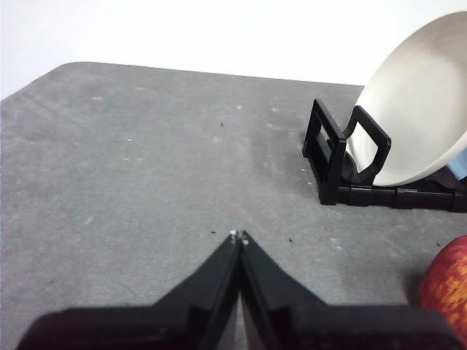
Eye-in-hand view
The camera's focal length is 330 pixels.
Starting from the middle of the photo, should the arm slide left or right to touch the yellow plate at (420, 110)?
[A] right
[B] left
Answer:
A
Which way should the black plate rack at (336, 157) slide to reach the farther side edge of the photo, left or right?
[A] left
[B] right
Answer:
A
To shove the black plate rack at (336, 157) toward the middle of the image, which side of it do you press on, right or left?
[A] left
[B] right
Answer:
B
